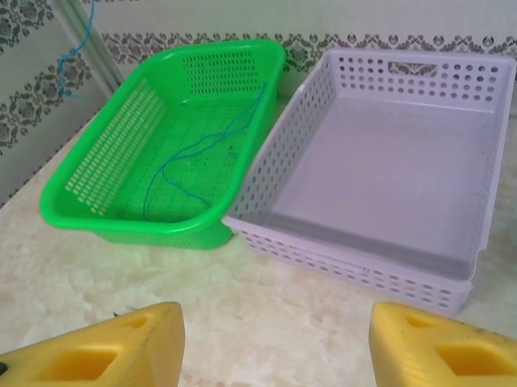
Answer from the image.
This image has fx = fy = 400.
Measure the width of the lilac perforated plastic basket located at (369, 188) from the image. Use centimeters. 26.0 cm.
Which is nearest the camera out of the lilac perforated plastic basket located at (369, 188) and the green basket located at (181, 98)? The lilac perforated plastic basket.
